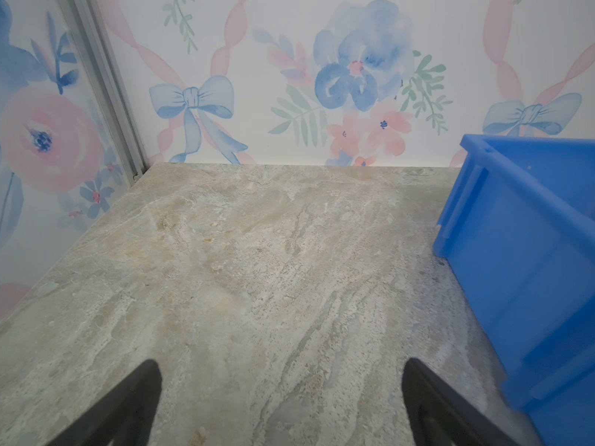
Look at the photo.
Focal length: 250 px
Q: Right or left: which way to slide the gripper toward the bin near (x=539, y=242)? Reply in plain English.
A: The bin near (x=539, y=242) lies to the gripper's right.
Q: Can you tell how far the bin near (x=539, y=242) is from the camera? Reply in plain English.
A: Measured from the camera, the bin near (x=539, y=242) is 152 mm away.
